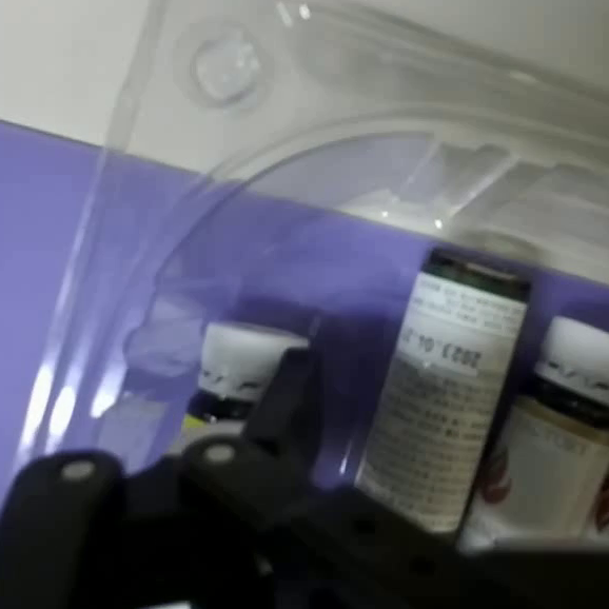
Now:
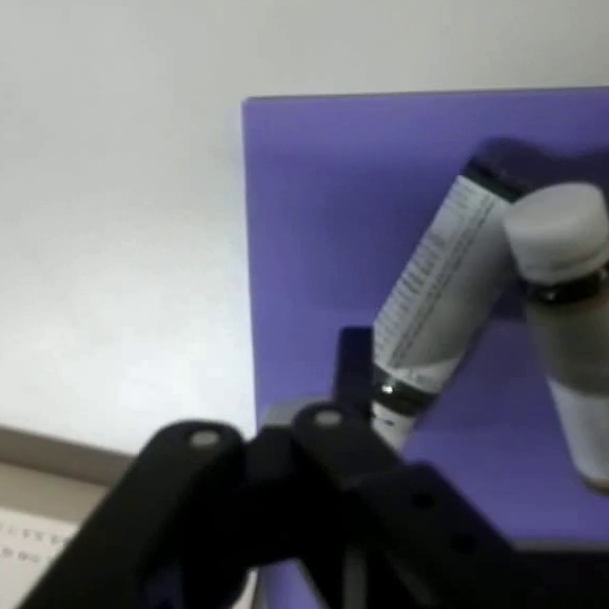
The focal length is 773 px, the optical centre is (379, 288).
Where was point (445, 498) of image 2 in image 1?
on the gripper
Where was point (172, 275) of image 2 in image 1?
out of view
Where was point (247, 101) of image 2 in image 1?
out of view
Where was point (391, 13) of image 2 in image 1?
out of view
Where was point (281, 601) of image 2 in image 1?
out of view
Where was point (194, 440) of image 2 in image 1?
on the gripper
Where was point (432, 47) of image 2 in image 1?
out of view
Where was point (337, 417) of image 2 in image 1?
on the gripper
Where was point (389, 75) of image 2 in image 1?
out of view
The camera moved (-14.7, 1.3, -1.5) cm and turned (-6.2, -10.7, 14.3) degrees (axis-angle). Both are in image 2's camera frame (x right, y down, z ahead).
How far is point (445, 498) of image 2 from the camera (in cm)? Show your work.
Same point in image 1: it moves with the camera, so can't triangulate
Depth ≈ 9.6 cm
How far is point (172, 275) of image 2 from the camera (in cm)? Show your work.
Same point in image 1: out of view, so can't triangulate
Depth ≈ 21.3 cm
